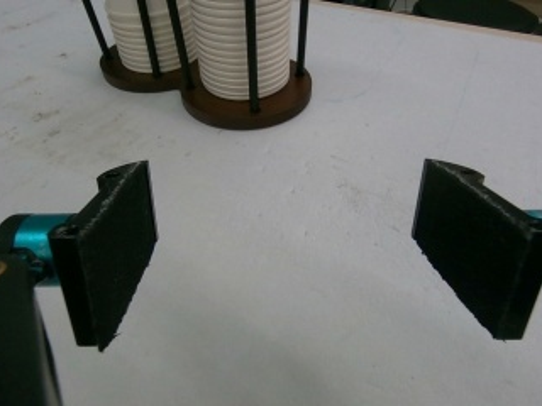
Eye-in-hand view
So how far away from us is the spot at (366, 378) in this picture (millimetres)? 150 millimetres
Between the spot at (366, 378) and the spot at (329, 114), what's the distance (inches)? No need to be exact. 8 inches
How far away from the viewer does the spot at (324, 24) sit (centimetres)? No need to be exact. 41 centimetres
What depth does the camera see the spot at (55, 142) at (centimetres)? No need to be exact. 26 centimetres
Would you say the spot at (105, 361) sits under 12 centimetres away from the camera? no
